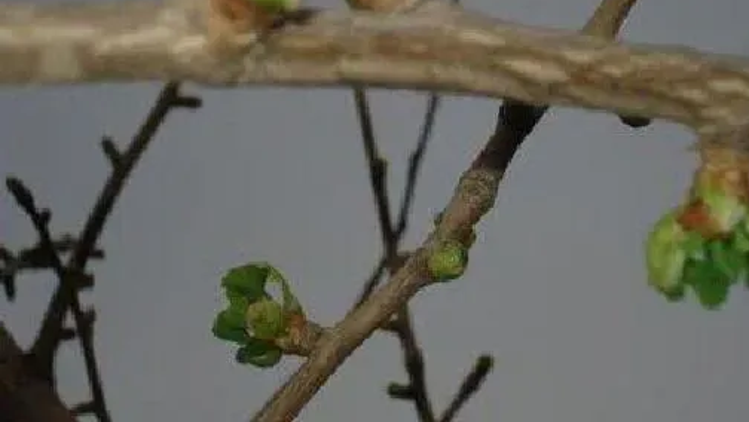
Estimate how far from the lens the small green sprout @ (x=718, y=248) is.
a: 6.3 inches
b: 4.5 inches
c: 8.8 inches
c

Does the leaf cluster @ (x=256, y=314) sit beyond the 20 inches mark from the camera?
a: Yes
b: No
b

What is the distance between the camera and the spot at (x=714, y=170)?
a: 12.2 inches
b: 17.4 inches
c: 8.6 inches
c

Less than 10 inches between the lens and the spot at (x=375, y=46)?
a: Yes
b: No
a

